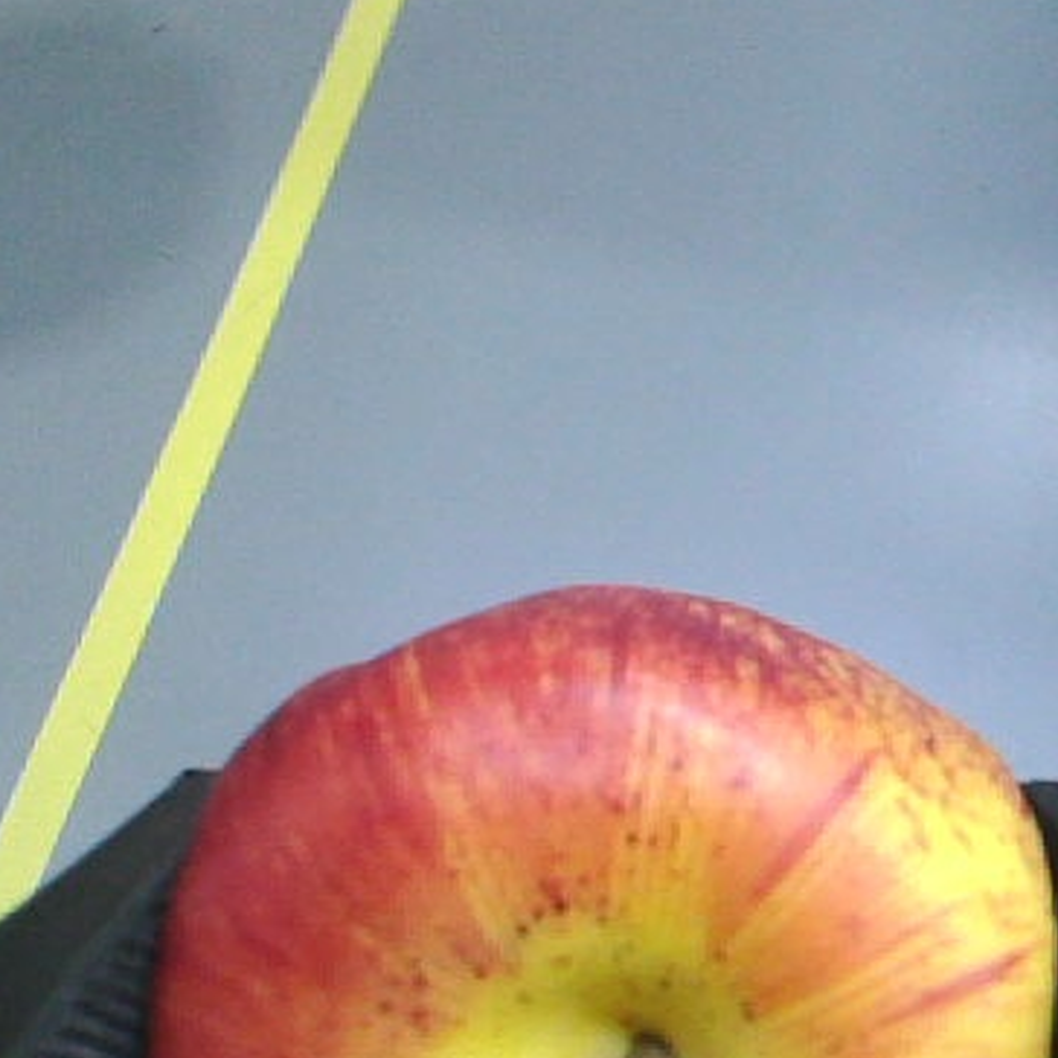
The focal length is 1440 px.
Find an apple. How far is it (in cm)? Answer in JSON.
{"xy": [606, 931], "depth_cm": 9.9}
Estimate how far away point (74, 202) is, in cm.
152.8
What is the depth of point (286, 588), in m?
1.293
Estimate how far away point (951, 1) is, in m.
1.518
